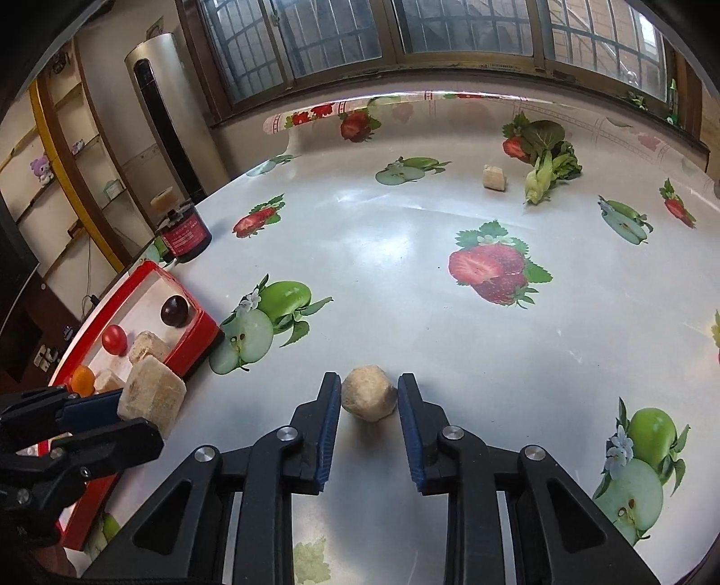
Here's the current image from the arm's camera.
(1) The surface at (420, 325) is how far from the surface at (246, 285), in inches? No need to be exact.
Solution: Around 6 inches.
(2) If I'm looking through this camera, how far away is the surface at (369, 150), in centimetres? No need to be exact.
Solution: Its depth is about 38 centimetres.
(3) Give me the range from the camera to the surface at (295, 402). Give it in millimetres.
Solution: Roughly 145 millimetres from the viewpoint.
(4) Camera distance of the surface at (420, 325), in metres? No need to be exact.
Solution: Maybe 0.16 metres.
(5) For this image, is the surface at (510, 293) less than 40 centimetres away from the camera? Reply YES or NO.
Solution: YES
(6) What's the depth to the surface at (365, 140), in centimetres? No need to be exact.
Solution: The depth is 39 centimetres.
